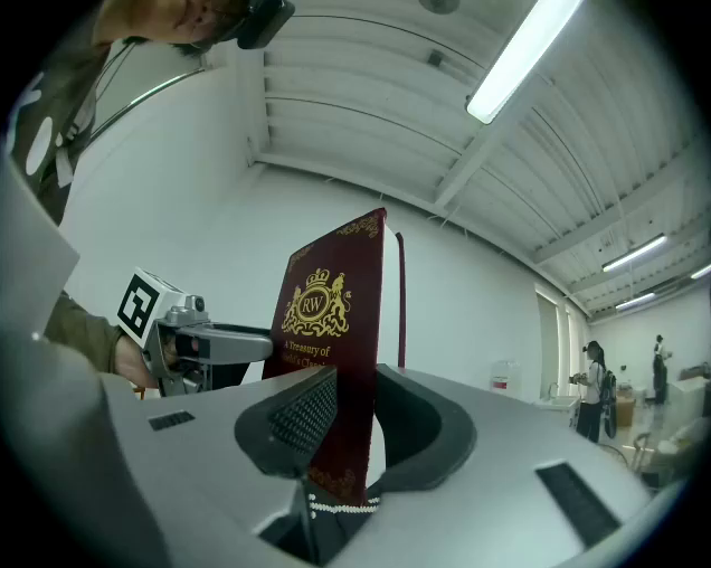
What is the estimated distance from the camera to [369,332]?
0.107 metres

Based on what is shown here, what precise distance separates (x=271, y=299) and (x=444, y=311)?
138.3cm

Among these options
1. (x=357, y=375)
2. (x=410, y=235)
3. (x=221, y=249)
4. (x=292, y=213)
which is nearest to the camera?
(x=357, y=375)

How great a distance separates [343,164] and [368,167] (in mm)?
234

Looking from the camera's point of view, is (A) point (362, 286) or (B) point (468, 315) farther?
(B) point (468, 315)

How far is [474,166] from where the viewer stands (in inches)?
38.80

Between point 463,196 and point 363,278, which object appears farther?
point 463,196

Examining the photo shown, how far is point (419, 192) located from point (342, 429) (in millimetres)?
1807

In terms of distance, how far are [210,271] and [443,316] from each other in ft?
6.246

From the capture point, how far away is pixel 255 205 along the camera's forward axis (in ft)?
4.218

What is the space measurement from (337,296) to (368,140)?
1.616m

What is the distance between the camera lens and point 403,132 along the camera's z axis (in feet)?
3.449

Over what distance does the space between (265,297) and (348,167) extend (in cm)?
134.4

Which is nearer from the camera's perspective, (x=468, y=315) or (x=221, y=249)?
(x=221, y=249)

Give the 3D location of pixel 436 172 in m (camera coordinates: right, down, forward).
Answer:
(0.749, -1.030, 1.303)

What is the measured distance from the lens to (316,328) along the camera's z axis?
127 millimetres

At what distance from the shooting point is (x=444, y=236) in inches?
64.19

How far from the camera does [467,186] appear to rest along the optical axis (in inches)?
51.55

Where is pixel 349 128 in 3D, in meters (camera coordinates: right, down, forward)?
(-0.051, -1.287, 1.094)

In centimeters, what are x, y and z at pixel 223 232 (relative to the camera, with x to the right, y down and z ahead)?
(-109.3, -42.9, 114.9)

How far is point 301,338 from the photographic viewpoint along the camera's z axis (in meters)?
0.132

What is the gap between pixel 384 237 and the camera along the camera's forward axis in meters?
0.126

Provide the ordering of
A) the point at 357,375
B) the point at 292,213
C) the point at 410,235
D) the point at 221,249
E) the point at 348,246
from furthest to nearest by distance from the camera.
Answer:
the point at 410,235, the point at 292,213, the point at 221,249, the point at 348,246, the point at 357,375
